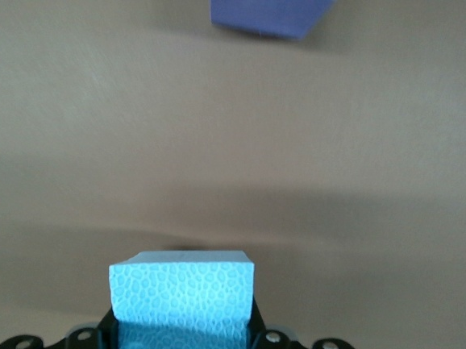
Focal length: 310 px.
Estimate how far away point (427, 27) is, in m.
0.198
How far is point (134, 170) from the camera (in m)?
0.211
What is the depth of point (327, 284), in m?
0.227
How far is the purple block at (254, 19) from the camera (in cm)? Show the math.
Actual span ≈ 6.1 cm
Edges: (211, 19), (318, 19)
Apparent span = 318 − 211 = 107 px
Depth = focal length × actual span ÷ apparent span = 310 × 6.1 ÷ 107 = 17.7 cm
